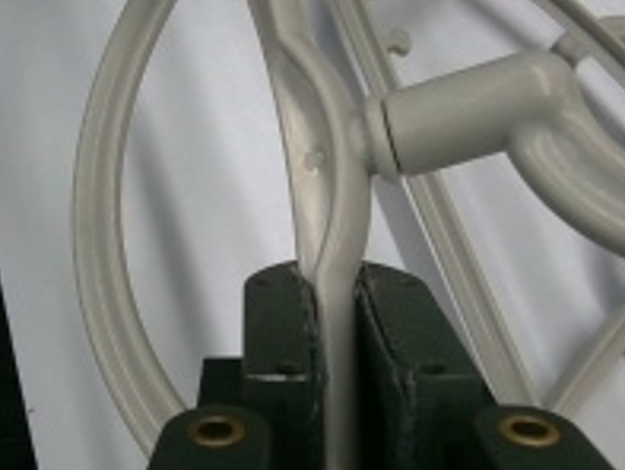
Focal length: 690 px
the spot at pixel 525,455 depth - 6.5 cm
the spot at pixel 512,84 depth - 8.1 cm
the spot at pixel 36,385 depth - 20.8 cm
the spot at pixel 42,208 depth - 23.6 cm
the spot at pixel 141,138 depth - 24.9 cm
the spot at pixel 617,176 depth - 7.8 cm
